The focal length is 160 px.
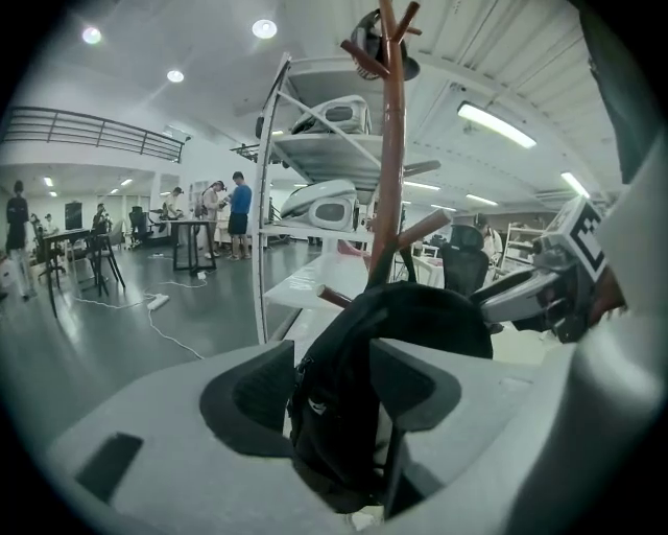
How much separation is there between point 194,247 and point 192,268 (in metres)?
0.403

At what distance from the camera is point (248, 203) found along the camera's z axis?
2641mm

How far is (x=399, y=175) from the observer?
0.627 feet

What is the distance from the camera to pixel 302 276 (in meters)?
1.178

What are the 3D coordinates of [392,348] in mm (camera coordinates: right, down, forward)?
(30, 43, 72)

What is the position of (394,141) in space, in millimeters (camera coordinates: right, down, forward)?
(83, -170, 178)

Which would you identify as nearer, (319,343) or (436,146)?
(319,343)

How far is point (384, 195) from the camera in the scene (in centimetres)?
20.0

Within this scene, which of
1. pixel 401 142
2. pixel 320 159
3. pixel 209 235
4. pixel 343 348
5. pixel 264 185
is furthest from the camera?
pixel 209 235

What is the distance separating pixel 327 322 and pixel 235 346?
0.800 meters

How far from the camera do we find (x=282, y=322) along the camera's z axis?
1.300m

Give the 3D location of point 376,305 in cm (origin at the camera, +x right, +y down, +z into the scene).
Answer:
(4.4, 4.4, 15.8)

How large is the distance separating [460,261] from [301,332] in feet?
4.418

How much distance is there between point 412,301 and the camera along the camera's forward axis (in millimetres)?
173

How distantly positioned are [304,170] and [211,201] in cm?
238.6

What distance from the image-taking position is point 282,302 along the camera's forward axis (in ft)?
2.561

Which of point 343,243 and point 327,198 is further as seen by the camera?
point 343,243

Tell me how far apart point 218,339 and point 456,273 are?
1.783 m

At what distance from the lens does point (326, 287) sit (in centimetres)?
20.3

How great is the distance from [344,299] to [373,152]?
2.376 ft

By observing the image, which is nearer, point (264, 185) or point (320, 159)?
point (264, 185)

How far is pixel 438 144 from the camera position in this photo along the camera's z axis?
230.4 cm

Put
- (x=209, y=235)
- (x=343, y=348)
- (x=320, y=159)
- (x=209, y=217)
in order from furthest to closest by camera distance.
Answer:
(x=209, y=217)
(x=209, y=235)
(x=320, y=159)
(x=343, y=348)
